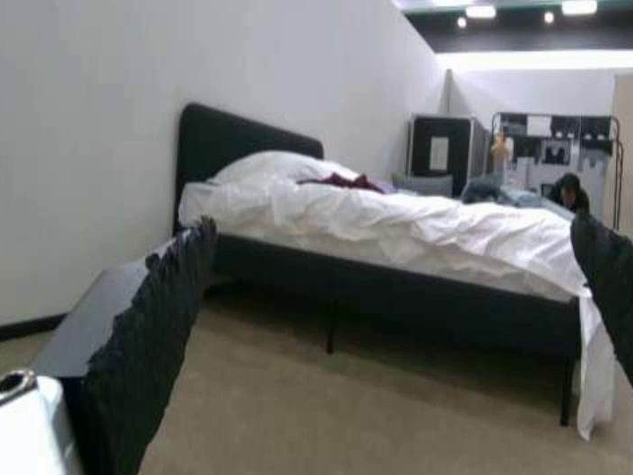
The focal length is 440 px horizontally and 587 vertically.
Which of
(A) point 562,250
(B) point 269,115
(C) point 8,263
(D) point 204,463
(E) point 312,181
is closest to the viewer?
(D) point 204,463

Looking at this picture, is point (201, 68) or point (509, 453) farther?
point (201, 68)

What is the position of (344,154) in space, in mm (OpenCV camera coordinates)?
(274, -576, 4008)

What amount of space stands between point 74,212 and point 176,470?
122.0 cm

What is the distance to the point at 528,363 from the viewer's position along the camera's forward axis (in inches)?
77.42

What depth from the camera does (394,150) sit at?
5.00 metres

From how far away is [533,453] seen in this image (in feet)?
4.15

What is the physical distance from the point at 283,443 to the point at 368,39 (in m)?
3.56

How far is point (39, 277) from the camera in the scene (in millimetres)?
1892

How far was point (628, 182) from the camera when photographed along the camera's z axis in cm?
442.9

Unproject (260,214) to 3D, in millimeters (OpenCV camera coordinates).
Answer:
(-256, -88, 2118)

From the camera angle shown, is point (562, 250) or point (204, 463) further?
point (562, 250)

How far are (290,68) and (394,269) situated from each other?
182.2cm

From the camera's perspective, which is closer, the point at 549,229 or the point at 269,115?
the point at 549,229

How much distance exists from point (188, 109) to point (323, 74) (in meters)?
1.47

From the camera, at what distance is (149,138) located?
7.437 feet

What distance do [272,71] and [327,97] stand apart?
2.493 ft

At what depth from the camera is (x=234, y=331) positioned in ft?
7.02

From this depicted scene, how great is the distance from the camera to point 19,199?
1.81m

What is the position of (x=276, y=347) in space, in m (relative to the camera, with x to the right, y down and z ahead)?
(-0.168, 0.359, 1.974)

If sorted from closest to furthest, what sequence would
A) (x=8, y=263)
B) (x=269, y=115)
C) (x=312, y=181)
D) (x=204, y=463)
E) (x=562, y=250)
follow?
(x=204, y=463) < (x=562, y=250) < (x=8, y=263) < (x=312, y=181) < (x=269, y=115)

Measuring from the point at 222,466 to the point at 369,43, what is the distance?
370.5cm

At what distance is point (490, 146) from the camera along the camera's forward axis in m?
5.34
